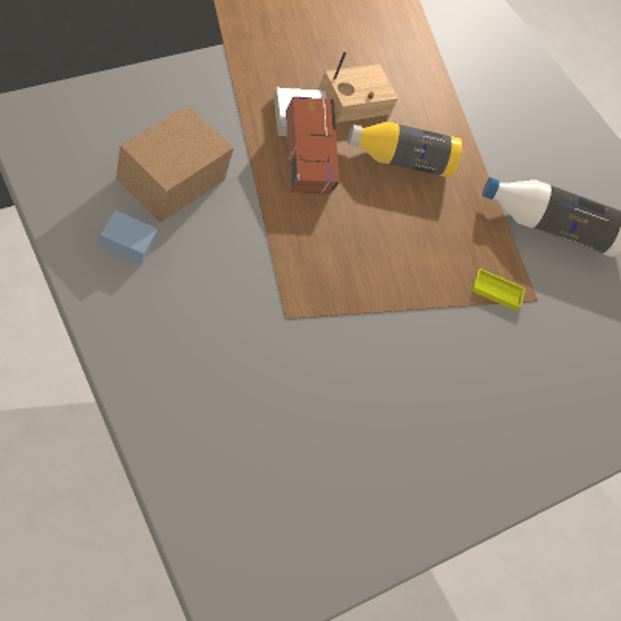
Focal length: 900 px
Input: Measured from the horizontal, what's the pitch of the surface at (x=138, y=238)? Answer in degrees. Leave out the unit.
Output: 0
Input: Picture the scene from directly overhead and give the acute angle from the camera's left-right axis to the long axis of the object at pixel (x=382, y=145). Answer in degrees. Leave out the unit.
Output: 5
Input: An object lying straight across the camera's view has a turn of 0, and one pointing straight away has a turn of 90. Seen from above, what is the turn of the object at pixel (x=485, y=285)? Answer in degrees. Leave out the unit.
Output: 19
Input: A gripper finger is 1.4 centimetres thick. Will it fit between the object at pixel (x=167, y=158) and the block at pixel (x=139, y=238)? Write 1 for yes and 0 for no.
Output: 1
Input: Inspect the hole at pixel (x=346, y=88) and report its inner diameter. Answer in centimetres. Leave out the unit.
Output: 2.7
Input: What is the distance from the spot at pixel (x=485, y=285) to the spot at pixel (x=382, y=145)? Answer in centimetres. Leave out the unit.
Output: 24.3
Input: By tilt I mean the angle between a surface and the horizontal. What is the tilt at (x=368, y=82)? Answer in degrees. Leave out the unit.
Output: 1
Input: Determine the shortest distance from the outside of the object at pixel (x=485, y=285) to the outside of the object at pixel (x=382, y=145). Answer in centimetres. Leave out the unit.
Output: 15.0
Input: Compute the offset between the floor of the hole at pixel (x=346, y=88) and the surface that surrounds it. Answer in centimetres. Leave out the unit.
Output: 1.1
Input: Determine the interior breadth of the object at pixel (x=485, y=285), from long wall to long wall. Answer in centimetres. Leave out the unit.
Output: 3.0
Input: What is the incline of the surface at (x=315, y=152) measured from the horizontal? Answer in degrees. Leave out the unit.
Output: 12
